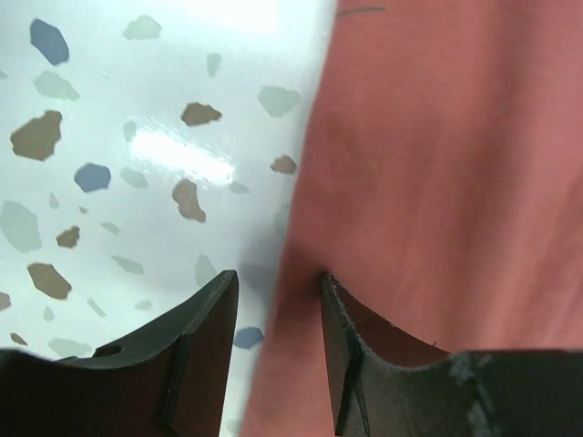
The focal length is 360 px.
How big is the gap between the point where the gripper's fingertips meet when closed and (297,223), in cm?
2.5

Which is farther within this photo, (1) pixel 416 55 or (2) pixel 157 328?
(1) pixel 416 55

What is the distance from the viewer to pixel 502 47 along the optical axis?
12.8 centimetres

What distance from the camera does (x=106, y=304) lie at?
0.549 ft

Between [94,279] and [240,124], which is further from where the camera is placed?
[94,279]

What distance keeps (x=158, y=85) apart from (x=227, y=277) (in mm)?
78

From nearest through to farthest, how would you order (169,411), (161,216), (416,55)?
(169,411), (416,55), (161,216)

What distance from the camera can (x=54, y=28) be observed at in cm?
12.9

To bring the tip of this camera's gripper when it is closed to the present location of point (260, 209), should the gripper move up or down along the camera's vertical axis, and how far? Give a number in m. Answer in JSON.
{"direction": "up", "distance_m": 0.029}

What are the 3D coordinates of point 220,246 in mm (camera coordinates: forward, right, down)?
(156, -34, 11)

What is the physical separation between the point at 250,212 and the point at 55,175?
3.26 inches

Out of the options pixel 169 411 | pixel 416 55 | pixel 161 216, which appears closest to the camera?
pixel 169 411

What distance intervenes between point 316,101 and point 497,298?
0.120m

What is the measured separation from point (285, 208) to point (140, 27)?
8.6 cm

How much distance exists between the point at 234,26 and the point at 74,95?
0.068 meters

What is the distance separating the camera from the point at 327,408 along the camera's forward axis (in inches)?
7.30

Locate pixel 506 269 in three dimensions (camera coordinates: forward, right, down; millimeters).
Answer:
(157, 93, 22)

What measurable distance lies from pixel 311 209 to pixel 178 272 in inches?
2.64

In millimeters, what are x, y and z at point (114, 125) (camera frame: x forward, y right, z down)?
(140, -73, -38)

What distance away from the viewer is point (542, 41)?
127 millimetres

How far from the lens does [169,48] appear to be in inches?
5.13

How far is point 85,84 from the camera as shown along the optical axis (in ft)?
0.443

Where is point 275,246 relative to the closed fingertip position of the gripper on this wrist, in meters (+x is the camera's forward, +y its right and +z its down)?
(0.007, -0.001, -0.014)

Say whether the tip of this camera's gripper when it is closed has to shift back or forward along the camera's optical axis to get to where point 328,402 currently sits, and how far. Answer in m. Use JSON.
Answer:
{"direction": "forward", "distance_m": 0.036}

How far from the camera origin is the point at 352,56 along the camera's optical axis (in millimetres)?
130

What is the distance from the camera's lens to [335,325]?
95mm

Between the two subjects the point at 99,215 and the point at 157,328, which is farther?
the point at 99,215
